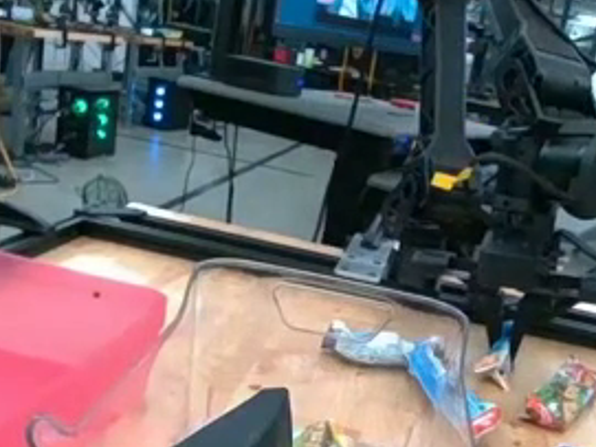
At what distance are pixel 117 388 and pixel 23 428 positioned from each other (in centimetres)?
7.0

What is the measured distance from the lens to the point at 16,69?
4397 mm

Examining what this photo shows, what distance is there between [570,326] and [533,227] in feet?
0.683

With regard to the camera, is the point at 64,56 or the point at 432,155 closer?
the point at 432,155

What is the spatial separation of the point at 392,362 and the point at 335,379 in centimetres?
4.9

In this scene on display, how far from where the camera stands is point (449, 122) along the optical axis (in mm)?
727

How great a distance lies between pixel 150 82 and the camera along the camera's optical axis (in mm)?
5521

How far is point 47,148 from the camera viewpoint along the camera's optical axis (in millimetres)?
4701

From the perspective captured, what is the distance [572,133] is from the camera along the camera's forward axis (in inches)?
21.27

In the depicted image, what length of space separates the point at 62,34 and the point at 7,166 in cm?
100.9

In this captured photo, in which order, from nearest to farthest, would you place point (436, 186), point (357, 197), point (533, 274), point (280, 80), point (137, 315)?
1. point (137, 315)
2. point (533, 274)
3. point (436, 186)
4. point (357, 197)
5. point (280, 80)

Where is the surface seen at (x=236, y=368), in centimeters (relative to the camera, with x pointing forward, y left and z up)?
(54.7, 4.5, -11.1)

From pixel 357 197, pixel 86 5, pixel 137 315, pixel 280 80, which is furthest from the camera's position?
pixel 86 5

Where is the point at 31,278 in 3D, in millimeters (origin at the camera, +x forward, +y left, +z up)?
(508, 178, -39)

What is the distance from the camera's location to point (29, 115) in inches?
179.01

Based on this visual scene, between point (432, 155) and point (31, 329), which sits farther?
point (432, 155)

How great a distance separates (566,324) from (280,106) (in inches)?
26.00

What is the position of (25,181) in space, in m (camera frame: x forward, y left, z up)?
(3.902, 1.382, 0.204)

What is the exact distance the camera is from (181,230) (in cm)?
84.5

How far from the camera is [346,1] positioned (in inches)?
52.30

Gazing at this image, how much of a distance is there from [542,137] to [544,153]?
0.018 metres

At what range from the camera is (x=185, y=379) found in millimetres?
507

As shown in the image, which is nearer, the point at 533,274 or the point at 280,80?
the point at 533,274
